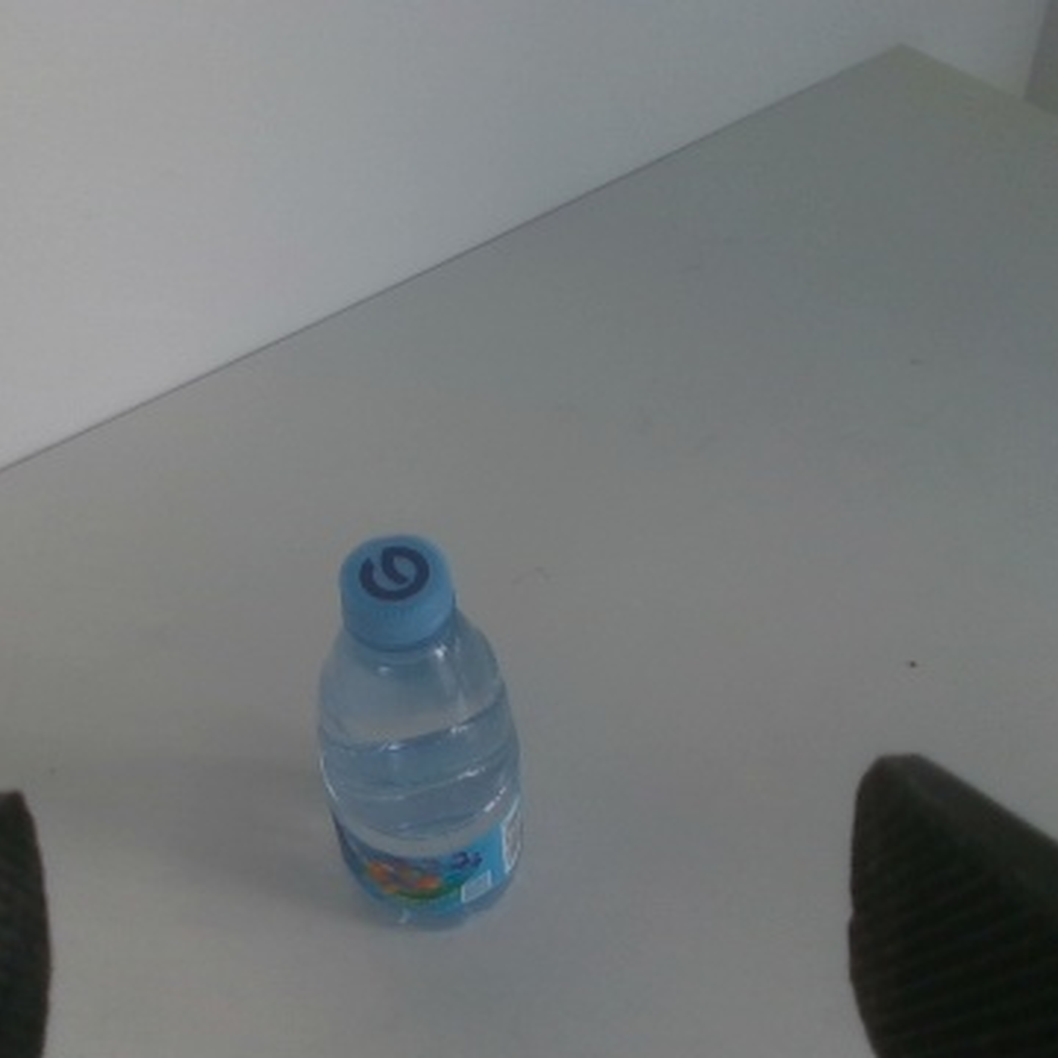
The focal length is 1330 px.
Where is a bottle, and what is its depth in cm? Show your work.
Pixel: (421, 750)
Edges: (320, 753), (509, 708)
Size in pixels = sqrt((509 - 320)^2 + (753 - 708)^2) = 194 px
Real size ≈ 6.0 cm
Depth = focal length * real size / size in pixels = 1330 * 6.0 / 194 = 41.1 cm
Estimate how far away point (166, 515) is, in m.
0.637
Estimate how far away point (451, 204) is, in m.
0.726
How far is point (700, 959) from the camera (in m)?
0.456
